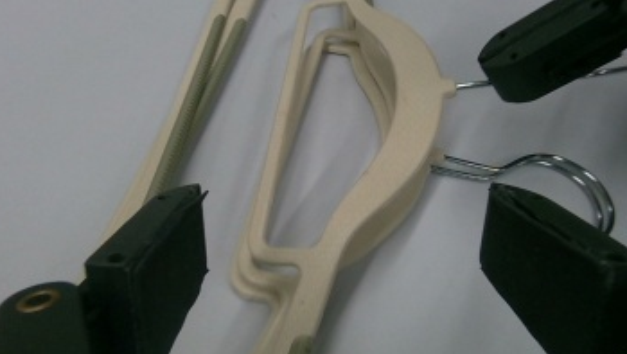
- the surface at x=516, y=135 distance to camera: 19.8cm
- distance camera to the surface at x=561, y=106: 20.8cm
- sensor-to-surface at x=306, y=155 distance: 19.1cm
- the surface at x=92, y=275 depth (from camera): 6.4cm
